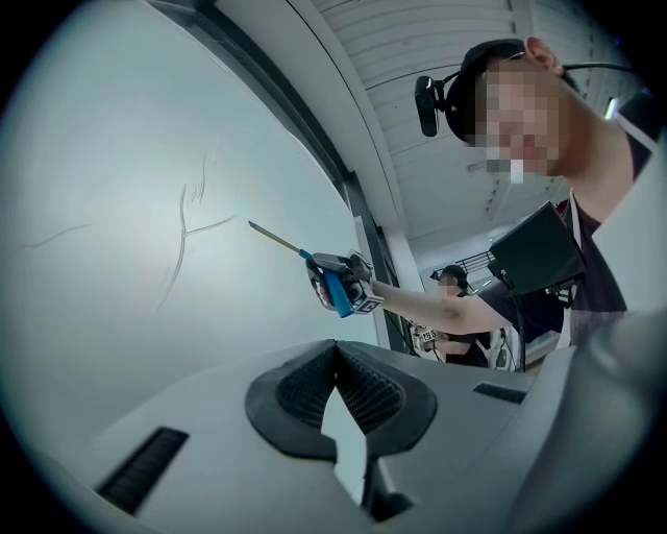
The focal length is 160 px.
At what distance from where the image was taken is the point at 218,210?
8.87 inches

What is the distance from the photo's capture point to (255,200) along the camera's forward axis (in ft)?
1.084

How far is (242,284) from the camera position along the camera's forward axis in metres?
0.226

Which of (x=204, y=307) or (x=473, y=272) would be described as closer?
(x=204, y=307)

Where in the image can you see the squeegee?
[331, 288]

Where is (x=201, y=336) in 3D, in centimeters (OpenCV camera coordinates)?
(-15.4, 8.3, 14.1)

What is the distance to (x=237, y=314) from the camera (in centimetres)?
19.9

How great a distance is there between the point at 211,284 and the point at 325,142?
4.489ft

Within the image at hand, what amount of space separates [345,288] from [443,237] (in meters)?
3.090

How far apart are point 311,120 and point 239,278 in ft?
4.367

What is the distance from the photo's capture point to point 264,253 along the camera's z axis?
29.9cm

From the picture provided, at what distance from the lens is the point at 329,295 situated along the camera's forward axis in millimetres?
306

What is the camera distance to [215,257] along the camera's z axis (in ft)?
0.644

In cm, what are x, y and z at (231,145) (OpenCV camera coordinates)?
(-26.0, -30.4, 30.0)

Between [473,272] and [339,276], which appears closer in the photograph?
[339,276]

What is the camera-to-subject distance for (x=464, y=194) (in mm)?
1789

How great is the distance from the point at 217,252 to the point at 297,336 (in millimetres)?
213

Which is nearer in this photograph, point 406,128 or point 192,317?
point 192,317
